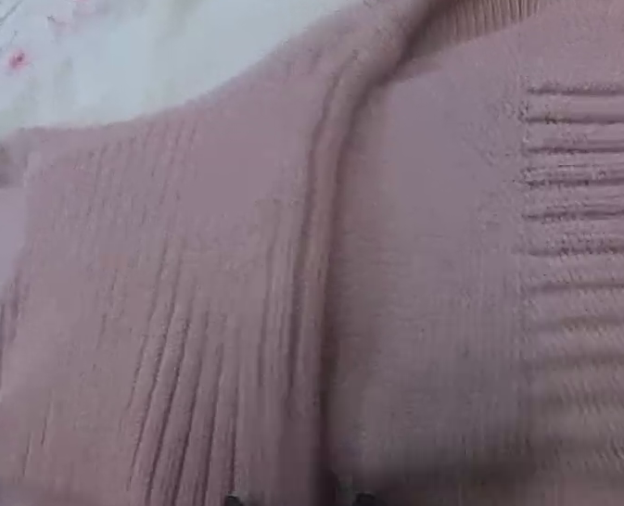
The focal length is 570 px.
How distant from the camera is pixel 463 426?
0.112 metres

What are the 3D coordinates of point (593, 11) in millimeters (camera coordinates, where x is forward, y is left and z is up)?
(131, -75, 69)

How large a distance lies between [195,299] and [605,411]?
0.111 m

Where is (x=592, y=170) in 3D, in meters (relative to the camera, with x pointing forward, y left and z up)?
(0.112, -0.060, 0.020)

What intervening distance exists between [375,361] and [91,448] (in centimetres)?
9.8

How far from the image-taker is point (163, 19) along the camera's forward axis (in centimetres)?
26.9

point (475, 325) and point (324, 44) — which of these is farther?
point (324, 44)

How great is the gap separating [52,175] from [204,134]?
92 mm

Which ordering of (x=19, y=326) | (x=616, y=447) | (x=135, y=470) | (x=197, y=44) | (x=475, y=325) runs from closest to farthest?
1. (x=616, y=447)
2. (x=475, y=325)
3. (x=135, y=470)
4. (x=19, y=326)
5. (x=197, y=44)

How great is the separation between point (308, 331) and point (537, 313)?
5.4 cm

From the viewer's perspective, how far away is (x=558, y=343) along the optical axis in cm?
10.7

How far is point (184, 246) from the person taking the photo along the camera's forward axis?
170mm

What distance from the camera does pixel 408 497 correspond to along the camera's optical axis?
115mm

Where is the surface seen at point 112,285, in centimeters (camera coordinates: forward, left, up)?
(18.3, 6.7, -1.0)

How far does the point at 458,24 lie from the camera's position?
6.06 inches

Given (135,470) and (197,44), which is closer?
(135,470)

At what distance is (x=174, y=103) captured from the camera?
23.1 centimetres

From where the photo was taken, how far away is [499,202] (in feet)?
0.403

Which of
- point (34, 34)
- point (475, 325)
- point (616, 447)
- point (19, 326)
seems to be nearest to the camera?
point (616, 447)

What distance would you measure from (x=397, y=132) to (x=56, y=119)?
217 millimetres

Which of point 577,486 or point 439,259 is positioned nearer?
point 577,486

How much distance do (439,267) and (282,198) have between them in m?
0.048

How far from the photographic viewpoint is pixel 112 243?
0.191 m
